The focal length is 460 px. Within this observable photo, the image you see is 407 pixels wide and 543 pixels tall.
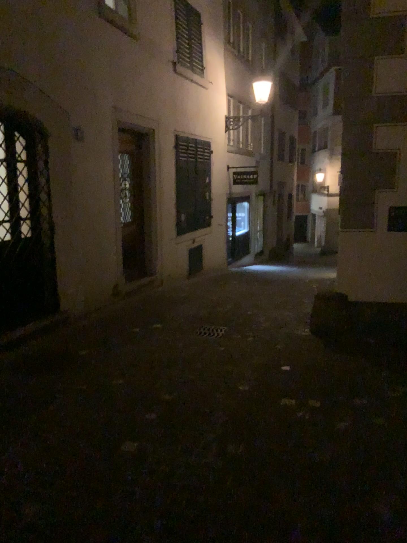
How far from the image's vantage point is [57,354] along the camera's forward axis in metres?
4.58

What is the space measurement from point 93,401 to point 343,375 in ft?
6.92

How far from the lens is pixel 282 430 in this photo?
303cm

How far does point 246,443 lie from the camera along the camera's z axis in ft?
9.47

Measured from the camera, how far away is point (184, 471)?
2611mm

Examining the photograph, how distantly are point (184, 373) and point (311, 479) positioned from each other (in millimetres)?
1808

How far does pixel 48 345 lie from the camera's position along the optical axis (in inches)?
190

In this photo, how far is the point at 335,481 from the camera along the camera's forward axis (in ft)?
8.03

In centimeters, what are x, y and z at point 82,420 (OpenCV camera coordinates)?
(-85, 110, 324)

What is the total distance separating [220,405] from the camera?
3451 mm

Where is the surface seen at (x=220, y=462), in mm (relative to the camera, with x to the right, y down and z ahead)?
(105, 1161, 2684)

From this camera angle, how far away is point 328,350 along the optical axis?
459 cm

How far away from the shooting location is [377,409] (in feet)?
10.8

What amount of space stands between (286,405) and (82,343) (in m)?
2.46

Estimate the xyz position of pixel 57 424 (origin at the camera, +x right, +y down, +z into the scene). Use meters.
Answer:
(-1.02, 1.11, 3.18)
